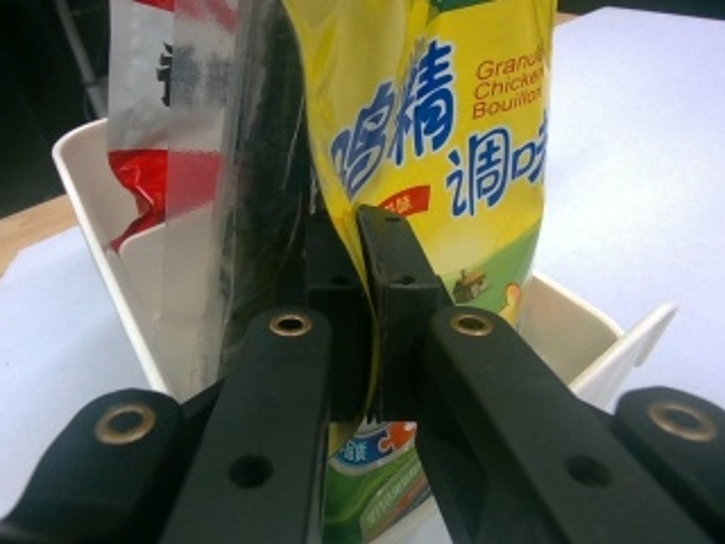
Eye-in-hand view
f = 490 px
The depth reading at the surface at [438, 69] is 13.5 centimetres.
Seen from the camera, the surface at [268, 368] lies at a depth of 6.8 centimetres.
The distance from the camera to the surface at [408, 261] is 9.3 centimetres.
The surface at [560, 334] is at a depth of 19.1 centimetres.
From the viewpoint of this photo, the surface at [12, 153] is 134.4 centimetres away.
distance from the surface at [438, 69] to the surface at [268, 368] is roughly 10.2 centimetres
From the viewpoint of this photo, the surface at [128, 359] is 24.4 centimetres away.
